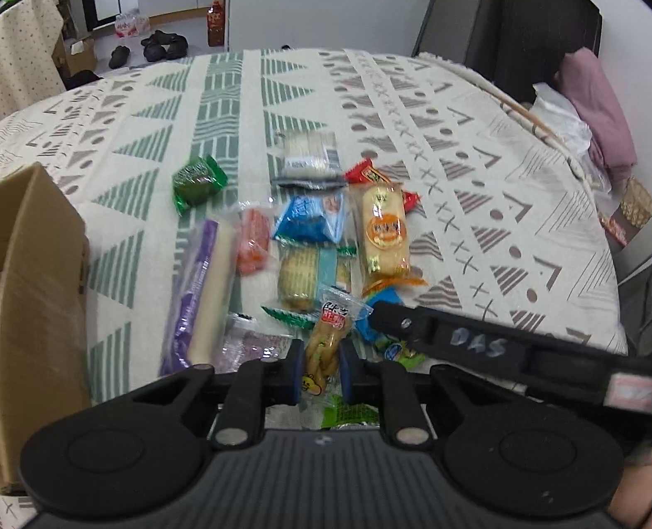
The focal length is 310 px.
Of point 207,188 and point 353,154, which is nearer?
point 207,188

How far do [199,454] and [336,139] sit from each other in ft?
1.018

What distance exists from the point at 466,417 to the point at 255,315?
0.161 metres

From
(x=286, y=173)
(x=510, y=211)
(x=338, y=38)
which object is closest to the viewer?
(x=286, y=173)

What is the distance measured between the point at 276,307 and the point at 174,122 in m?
0.269

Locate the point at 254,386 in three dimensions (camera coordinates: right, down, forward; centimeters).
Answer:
(-2.0, 3.5, 8.1)

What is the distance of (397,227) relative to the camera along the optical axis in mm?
225

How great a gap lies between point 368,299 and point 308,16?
1.424 meters

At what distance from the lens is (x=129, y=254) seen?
0.209 m

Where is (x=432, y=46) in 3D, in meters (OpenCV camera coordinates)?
(0.499, -1.021, 1.114)

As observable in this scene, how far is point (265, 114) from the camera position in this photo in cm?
32.1

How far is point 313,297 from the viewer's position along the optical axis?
18.9cm

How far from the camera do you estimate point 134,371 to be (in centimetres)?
16.5

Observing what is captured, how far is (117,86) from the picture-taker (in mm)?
344

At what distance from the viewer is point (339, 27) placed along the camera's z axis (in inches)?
44.07

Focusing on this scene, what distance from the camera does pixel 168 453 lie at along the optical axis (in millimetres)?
48

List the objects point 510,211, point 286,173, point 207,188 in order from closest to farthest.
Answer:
point 207,188, point 286,173, point 510,211

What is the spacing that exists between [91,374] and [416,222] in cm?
28.8

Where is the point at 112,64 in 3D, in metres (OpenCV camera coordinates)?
(-1.208, -1.151, 1.155)

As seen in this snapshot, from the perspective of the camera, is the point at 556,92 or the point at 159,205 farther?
the point at 556,92

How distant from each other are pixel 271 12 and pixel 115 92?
1.087m

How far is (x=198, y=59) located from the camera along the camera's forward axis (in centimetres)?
38.6

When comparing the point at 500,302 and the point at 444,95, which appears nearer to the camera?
the point at 500,302
